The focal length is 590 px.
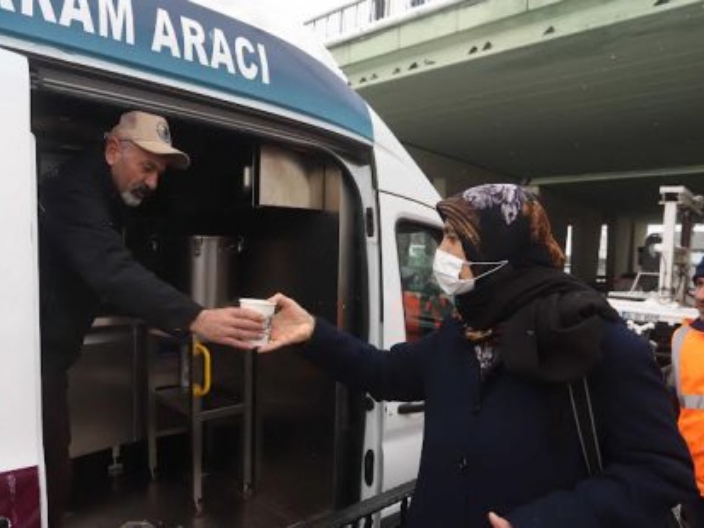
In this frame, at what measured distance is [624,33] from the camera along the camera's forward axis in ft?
25.6

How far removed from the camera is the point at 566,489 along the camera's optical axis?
4.63 feet

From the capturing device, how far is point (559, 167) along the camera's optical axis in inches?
690

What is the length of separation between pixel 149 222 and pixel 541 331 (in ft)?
8.86

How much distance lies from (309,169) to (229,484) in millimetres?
1983

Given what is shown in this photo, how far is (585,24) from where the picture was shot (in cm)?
773

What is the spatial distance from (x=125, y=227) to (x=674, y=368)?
2.95 metres

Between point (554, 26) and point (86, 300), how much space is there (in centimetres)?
769

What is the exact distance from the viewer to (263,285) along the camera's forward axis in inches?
123

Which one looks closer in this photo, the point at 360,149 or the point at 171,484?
the point at 360,149

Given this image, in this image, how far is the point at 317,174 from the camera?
273cm

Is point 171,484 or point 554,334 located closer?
point 554,334

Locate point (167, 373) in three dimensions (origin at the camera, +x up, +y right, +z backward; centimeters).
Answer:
(-70, -118, -362)

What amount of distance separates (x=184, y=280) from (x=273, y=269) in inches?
22.9

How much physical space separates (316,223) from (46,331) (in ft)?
4.26

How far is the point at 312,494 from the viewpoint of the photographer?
291 cm

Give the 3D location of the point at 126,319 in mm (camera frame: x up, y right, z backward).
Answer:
(-342, -1389, -3467)

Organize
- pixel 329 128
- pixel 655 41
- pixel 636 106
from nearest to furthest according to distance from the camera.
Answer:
pixel 329 128 < pixel 655 41 < pixel 636 106

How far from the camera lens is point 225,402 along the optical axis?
3.38m

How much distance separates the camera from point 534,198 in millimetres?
1570

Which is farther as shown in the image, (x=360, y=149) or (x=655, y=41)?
(x=655, y=41)

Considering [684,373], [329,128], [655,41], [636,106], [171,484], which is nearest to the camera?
[329,128]

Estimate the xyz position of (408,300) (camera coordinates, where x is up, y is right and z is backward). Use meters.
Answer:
(-0.18, 0.27, -2.98)
